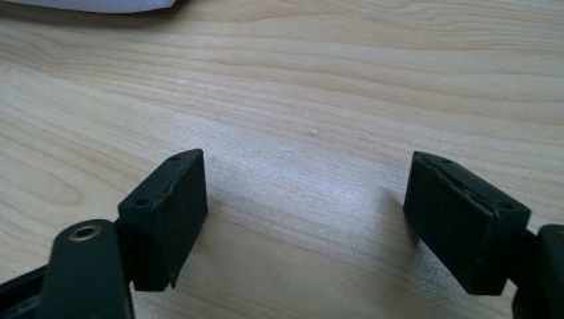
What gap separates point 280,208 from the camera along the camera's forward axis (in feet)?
0.342

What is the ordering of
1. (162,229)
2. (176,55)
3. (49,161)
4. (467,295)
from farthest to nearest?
(176,55), (49,161), (467,295), (162,229)

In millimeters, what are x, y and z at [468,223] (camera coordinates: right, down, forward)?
(43, 15, 66)

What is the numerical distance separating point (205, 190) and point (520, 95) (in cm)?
14.3

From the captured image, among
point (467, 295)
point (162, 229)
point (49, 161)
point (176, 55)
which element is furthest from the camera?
point (176, 55)

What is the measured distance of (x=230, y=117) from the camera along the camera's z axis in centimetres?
12.3

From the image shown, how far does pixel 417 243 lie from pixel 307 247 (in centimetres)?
3.7

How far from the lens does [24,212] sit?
10.3 cm

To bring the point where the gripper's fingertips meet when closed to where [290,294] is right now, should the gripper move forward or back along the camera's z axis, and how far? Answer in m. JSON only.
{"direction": "back", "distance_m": 0.022}

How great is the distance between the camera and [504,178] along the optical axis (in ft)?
0.360

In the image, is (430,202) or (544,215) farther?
(544,215)

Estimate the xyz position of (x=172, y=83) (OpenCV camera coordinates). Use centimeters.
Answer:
(-5.0, -3.5, 13.2)

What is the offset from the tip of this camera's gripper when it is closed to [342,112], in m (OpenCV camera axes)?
(0.017, -0.027, 0.012)

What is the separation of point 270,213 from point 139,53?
104 millimetres

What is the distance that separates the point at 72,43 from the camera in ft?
0.474

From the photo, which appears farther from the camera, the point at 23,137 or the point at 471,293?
the point at 23,137

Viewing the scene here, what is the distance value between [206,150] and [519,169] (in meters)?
0.123

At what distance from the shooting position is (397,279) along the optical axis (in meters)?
0.093

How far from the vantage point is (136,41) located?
14.5 cm

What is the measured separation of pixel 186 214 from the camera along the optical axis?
77 mm

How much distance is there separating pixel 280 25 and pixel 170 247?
12.6 centimetres

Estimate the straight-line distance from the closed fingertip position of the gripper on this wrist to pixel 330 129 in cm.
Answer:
2.3

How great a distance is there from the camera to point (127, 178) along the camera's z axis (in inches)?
4.31

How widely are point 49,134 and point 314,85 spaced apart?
114mm

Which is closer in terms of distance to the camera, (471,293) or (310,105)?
(471,293)

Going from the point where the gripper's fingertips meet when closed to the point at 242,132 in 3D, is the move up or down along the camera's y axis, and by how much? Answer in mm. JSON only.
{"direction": "up", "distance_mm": 18}

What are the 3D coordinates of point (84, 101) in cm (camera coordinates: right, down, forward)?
(-8.7, -2.5, 12.7)
